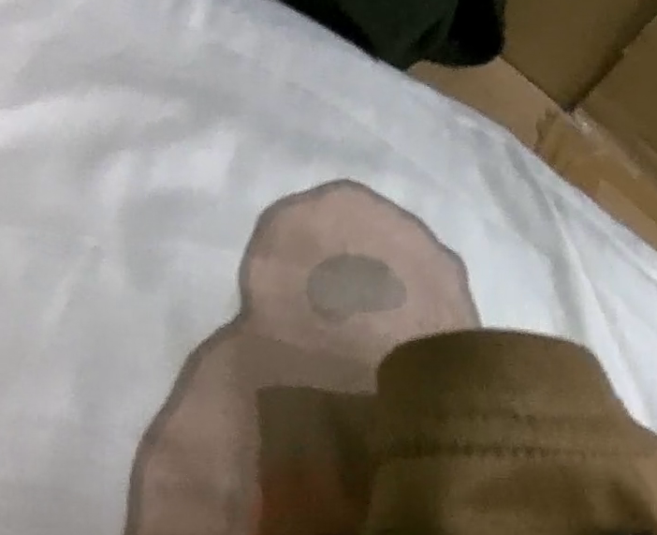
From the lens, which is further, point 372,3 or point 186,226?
point 372,3

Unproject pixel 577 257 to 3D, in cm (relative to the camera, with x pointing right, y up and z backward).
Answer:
(9.3, 0.5, -24.8)

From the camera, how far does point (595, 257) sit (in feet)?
0.827

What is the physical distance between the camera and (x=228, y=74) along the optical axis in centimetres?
22.6

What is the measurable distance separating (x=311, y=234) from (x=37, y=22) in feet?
0.394

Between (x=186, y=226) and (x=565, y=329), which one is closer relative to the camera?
(x=186, y=226)

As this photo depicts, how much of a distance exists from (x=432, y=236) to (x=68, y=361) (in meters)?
0.121

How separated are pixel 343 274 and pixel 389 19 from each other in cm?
12.2

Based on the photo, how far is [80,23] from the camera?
0.700 ft

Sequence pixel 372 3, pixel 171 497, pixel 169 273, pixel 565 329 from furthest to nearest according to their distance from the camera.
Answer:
pixel 372 3 → pixel 565 329 → pixel 169 273 → pixel 171 497

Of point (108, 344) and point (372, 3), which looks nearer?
point (108, 344)

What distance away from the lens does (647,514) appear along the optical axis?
124 millimetres

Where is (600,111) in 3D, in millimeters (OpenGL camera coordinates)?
(149, 92, -364)

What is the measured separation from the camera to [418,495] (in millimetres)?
128

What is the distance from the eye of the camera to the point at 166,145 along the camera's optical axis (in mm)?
200

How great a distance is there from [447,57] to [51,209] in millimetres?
225

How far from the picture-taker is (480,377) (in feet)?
0.437

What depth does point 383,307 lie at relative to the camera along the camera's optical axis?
0.198 m

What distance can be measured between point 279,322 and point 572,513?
0.298 feet

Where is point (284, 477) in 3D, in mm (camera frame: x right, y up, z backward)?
(-11, -49, -157)

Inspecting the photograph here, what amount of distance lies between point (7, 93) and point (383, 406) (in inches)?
5.71

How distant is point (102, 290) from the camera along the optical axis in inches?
6.58

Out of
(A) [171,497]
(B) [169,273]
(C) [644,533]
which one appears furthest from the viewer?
(B) [169,273]
